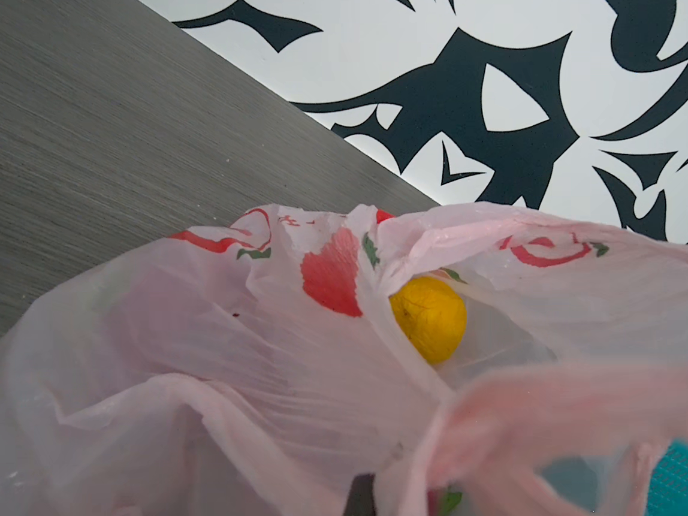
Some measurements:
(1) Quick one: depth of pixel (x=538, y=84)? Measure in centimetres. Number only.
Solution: 51.2
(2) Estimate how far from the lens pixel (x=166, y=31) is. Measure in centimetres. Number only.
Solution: 45.1
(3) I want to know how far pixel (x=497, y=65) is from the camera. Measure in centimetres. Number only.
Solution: 50.1
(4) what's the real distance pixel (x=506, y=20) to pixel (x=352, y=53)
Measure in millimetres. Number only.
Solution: 186
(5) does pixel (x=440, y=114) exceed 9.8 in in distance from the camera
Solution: Yep
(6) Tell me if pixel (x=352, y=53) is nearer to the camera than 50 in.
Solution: Yep
